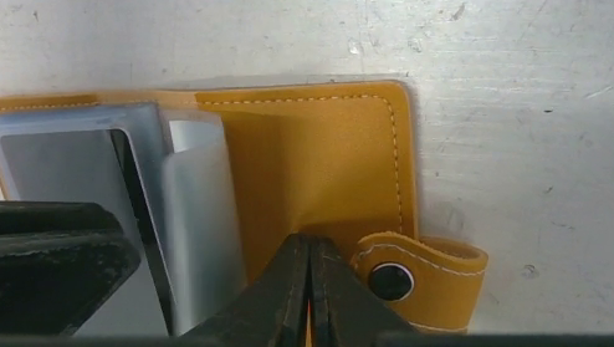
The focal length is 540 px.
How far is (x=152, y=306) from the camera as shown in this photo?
0.175 metres

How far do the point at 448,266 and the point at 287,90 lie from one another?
6.0 centimetres

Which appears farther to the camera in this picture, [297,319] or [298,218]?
[298,218]

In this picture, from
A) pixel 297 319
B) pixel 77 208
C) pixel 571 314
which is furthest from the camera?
pixel 77 208

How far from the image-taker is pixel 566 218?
123 millimetres

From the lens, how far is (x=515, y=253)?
132 mm

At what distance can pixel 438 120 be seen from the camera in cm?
12.9

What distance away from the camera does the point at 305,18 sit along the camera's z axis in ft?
0.441

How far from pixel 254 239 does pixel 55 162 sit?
0.067 m

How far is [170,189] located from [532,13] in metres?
0.101

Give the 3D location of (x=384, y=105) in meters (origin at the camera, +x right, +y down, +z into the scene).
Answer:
(0.019, -0.017, 0.131)

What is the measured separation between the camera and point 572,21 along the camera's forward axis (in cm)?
10.9

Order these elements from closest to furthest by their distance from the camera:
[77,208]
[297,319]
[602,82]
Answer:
[297,319] < [602,82] < [77,208]

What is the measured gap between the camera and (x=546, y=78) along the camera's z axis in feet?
0.377

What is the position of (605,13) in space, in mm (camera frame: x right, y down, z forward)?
(60, -32, 106)

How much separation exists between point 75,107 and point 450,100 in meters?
0.116

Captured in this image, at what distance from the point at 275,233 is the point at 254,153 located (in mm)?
25

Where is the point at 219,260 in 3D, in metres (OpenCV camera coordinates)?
(-0.025, 0.025, 0.156)

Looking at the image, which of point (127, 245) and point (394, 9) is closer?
point (394, 9)

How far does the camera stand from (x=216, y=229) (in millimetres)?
153

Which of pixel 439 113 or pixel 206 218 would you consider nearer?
pixel 439 113

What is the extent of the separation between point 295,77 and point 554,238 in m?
0.076

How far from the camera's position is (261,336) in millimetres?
78
